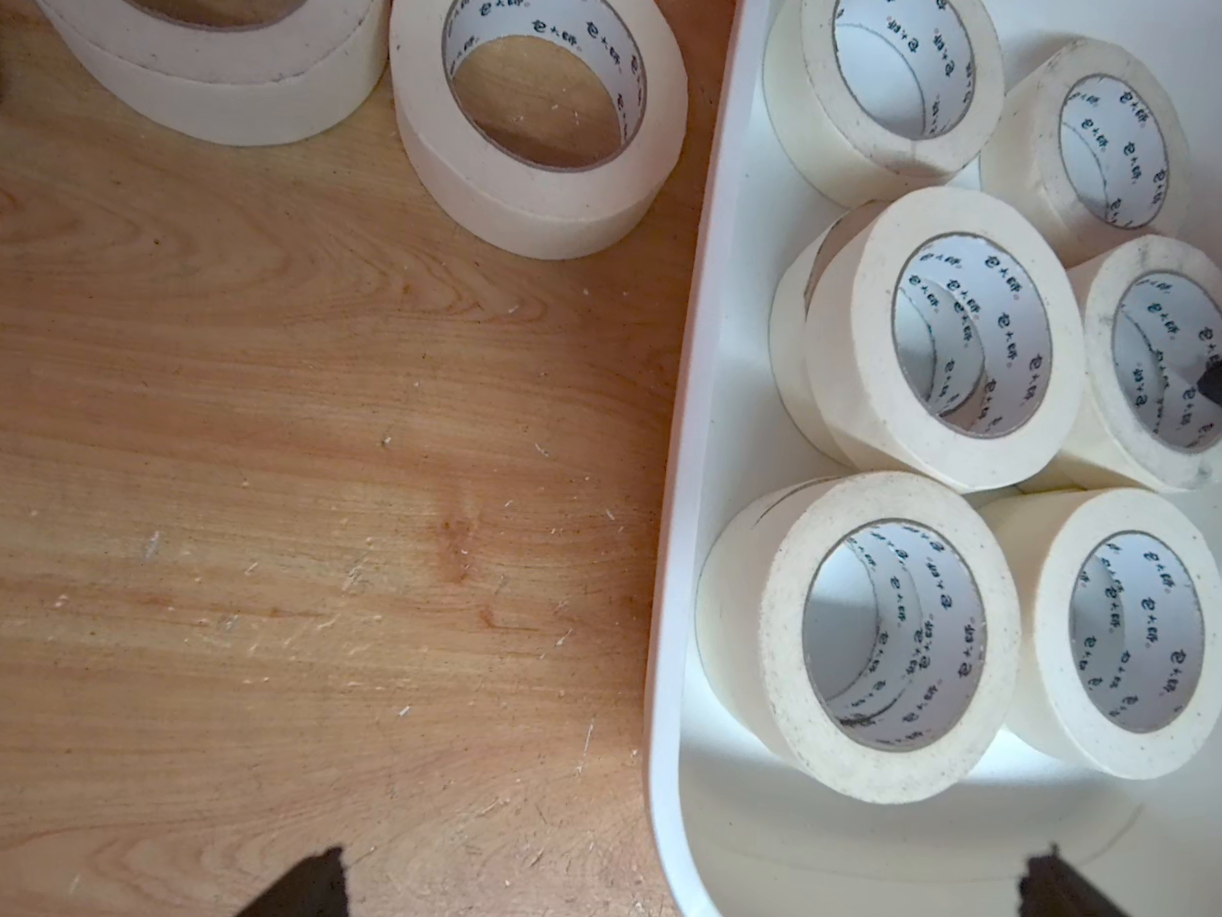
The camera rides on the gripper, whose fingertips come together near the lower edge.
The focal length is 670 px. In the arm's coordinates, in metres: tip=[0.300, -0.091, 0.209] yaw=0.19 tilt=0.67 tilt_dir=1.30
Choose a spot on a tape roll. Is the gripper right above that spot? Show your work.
Tape roll: pixel (857, 611)
Where the gripper would land: (515, 697)
Error right in the image ≈ 0.162 m
Error up in the image ≈ 0.030 m
Image right, in the arm's axes = (cos(yaw), sin(yaw)) = (cos(0.19), sin(0.19)) = (0.982, 0.189)
Image up, in the arm's axes = (-sin(yaw), cos(yaw)) = (-0.189, 0.982)
Move = error right * image right + error up * image up = 0.162 * (0.982, 0.189) + 0.030 * (-0.189, 0.982) = (0.153, 0.060) m
New position = tip + move = (0.300, -0.091) + (0.153, 0.060) = (0.453, -0.031) m
Length of the move = sqrt(0.153^2 + 0.060^2) = 0.164 m
Lined up (within 0.02 m)? 0.164 >= 0.02, so no
